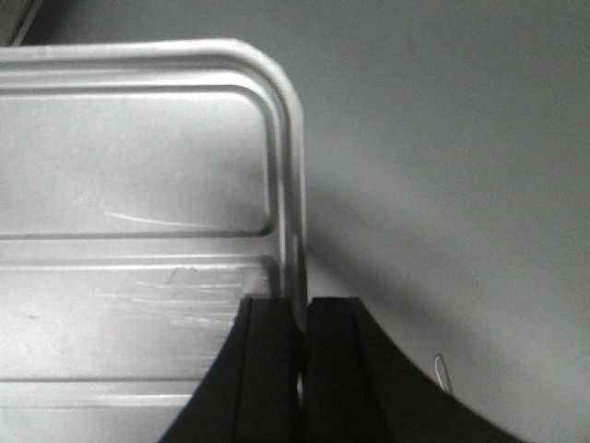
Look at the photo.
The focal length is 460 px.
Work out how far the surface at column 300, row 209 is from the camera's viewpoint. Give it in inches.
Around 4.8 inches
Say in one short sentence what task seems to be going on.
The gripper seems to be positioned at the edge of a metal tray, perhaps to grasp or move it, though the exact task isn't clear.
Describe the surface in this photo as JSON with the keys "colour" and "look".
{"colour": "grey", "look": "plain and smooth, with soft shadows"}
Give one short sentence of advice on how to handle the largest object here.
Grip it firmly by its raised rim and keep it level while moving it.
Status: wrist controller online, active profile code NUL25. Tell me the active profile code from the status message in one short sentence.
The active profile code is NUL25.
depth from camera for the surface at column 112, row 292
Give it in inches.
Around 5.0 inches
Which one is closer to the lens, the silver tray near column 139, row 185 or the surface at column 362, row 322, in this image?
The surface at column 362, row 322
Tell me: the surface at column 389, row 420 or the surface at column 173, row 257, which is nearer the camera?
The surface at column 389, row 420
